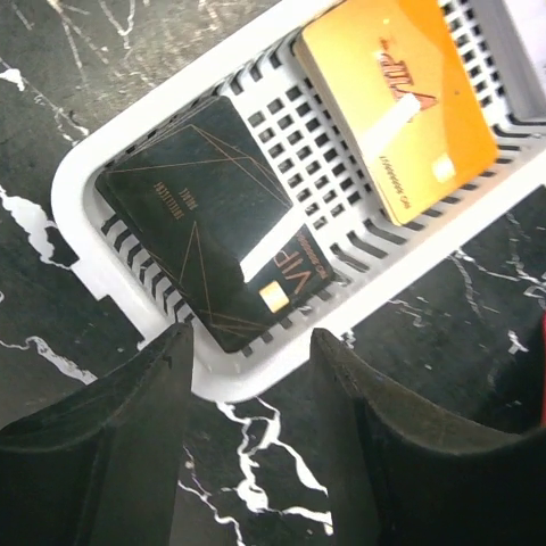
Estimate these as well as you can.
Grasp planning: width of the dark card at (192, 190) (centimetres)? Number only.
5.5

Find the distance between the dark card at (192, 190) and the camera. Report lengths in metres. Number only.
0.182

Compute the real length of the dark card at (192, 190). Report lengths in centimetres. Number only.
8.3

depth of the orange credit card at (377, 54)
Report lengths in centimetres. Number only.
18.4

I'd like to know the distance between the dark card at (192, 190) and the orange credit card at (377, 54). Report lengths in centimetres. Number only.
8.6

